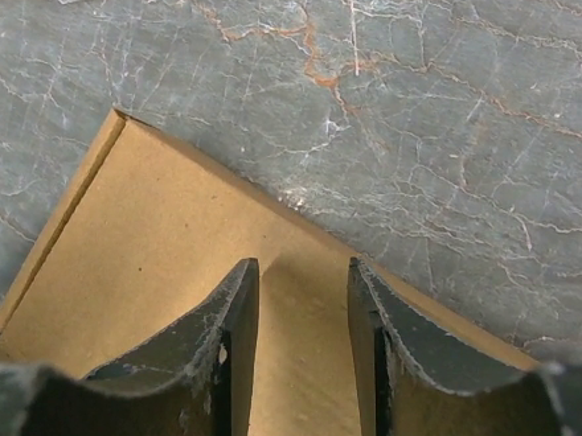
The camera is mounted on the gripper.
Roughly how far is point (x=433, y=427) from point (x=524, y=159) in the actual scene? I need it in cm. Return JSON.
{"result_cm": 15.7}
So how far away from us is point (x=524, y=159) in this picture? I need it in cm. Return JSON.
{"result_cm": 19.3}
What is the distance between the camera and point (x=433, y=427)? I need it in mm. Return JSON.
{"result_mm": 62}
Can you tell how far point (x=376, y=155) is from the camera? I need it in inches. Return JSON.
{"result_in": 8.1}
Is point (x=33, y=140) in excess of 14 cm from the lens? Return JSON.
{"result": true}
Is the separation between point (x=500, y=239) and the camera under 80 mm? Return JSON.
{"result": false}
